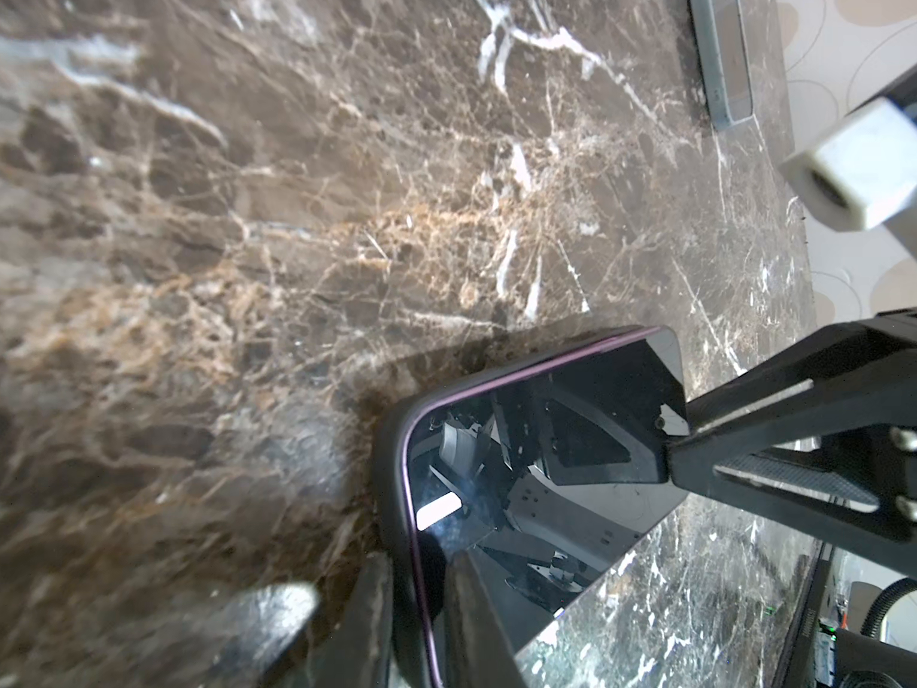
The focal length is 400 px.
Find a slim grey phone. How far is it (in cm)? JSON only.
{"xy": [519, 461], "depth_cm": 11.4}
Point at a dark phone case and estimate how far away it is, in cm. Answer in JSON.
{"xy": [411, 636], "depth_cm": 9.5}
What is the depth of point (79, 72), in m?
0.070
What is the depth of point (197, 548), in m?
0.076
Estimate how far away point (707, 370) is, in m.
0.244
